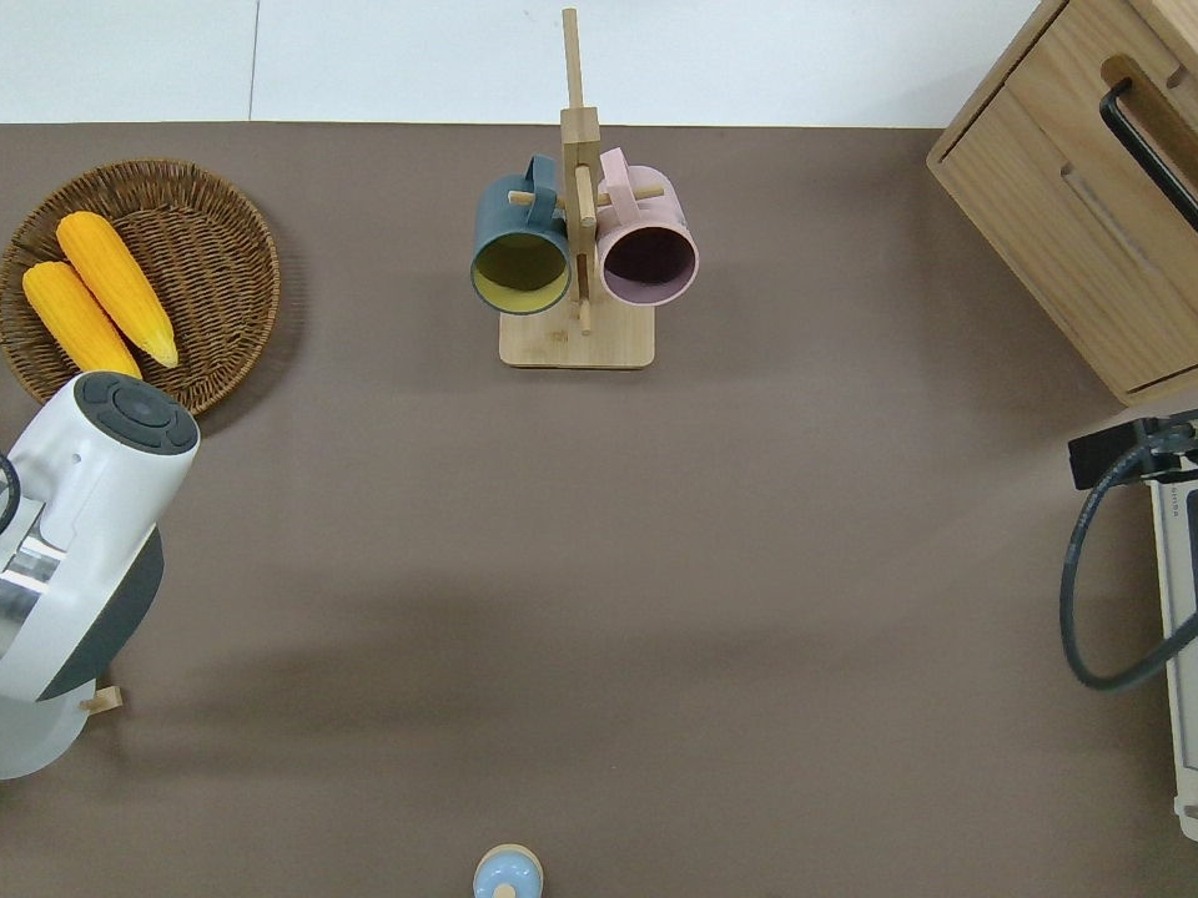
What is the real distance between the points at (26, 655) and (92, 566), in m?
0.05
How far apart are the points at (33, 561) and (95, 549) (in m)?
0.03
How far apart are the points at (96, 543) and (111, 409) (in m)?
0.07
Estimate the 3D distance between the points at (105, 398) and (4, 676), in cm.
14.8
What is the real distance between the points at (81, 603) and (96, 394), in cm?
11.4
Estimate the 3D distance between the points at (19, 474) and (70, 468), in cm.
5.2
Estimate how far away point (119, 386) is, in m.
0.49
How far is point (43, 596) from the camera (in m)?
0.42
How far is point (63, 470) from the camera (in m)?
0.45
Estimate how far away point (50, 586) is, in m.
0.43
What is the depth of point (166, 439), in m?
0.48
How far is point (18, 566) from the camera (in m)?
0.42
